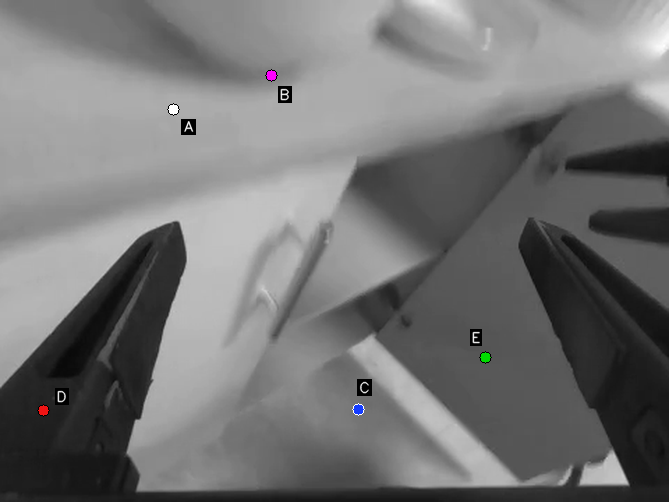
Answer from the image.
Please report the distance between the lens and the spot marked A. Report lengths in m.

0.183

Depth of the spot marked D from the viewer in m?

0.071

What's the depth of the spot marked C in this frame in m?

0.935

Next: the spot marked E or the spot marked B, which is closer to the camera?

spot marked B

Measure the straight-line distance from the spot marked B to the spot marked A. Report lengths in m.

0.063

